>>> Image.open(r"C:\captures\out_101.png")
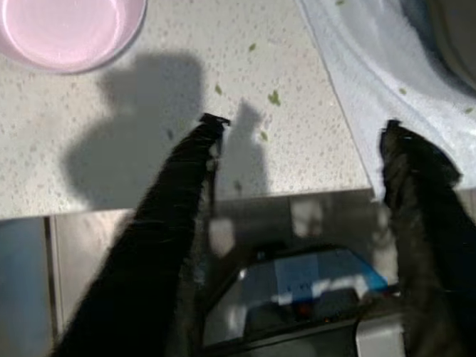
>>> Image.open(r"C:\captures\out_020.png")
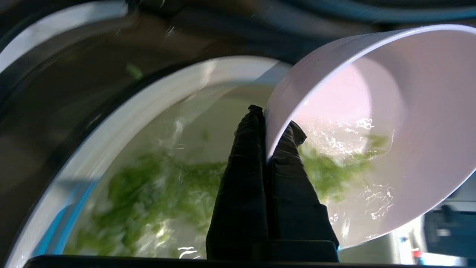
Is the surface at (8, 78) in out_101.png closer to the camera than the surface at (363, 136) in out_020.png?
No

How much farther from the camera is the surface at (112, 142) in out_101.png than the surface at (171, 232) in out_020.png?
13.5 cm

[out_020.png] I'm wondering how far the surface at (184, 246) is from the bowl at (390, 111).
Around 22.1 cm

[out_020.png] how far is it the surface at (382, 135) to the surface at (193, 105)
Around 15.2 cm

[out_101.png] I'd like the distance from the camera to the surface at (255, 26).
Around 39.3 cm

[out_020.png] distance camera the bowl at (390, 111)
Around 17.0 cm

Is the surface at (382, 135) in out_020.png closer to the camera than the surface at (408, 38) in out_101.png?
Yes

